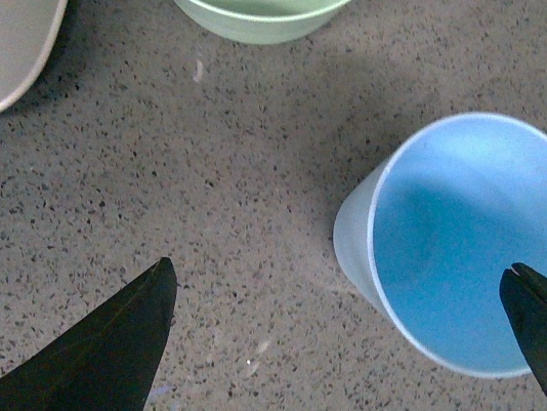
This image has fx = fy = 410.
[request] Determine whether the gripper is lined up with the cup located at (479, 194) to a tolerance of 0.04 m.
a) No
b) Yes
[reply] a) No
[request] What forward distance along the gripper's axis separates the fingertips from the cup located at (479, 194)?
a) 0.043 m
b) 0.099 m
c) 0.028 m
d) 0.065 m
[reply] d) 0.065 m
